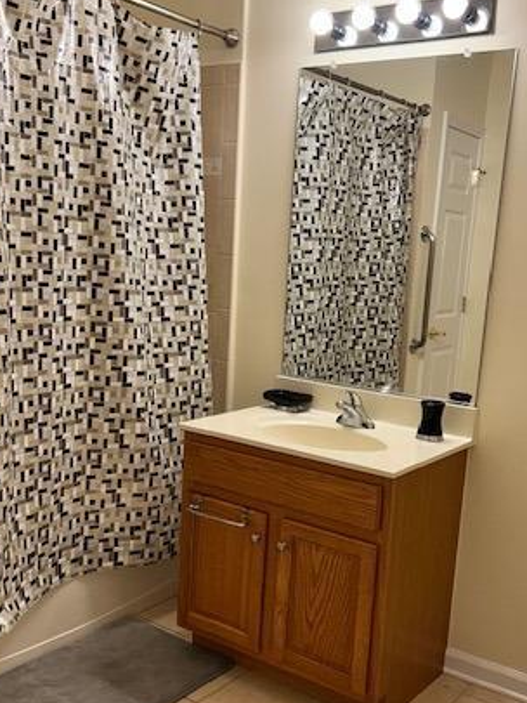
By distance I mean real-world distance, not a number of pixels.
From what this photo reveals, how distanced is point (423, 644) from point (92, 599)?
1.15 metres

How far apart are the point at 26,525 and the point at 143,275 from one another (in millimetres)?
888

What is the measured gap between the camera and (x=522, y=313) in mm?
2315

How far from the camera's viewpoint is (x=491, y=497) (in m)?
2.40

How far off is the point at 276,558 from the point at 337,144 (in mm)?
1376

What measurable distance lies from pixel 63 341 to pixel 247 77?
1.16 meters

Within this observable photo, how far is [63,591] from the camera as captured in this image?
2.58 metres

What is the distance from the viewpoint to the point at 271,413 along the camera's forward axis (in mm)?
2712

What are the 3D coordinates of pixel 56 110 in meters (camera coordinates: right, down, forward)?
(-0.60, -0.70, 2.35)

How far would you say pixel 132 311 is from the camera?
2560 mm

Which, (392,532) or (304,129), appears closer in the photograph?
(392,532)

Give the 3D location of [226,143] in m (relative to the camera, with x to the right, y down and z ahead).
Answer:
(-0.13, -0.75, 2.92)

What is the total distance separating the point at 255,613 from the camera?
2344 millimetres

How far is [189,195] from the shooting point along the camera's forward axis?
2759mm

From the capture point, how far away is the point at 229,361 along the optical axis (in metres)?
2.98

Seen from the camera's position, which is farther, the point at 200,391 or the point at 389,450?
the point at 200,391

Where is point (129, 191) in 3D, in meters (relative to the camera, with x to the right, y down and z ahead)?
(-0.43, -0.51, 2.58)

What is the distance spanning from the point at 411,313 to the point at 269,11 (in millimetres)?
1158

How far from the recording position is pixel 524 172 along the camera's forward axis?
229cm

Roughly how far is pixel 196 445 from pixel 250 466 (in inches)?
8.7
